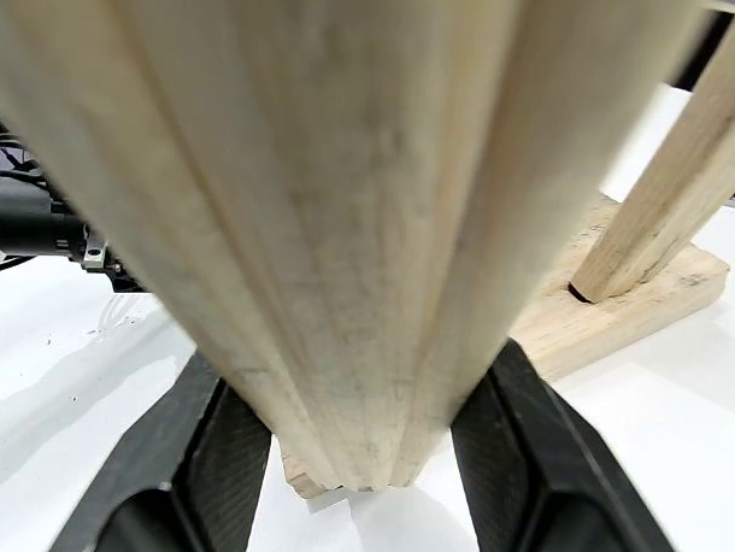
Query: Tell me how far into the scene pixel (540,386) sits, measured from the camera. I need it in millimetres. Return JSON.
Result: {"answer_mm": 63}
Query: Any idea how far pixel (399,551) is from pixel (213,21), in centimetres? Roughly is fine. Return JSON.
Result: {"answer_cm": 19}
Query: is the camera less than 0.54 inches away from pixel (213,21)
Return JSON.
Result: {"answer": false}
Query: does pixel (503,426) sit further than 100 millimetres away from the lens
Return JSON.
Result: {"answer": false}
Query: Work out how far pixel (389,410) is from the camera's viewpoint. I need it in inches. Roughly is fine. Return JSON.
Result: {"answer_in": 3}
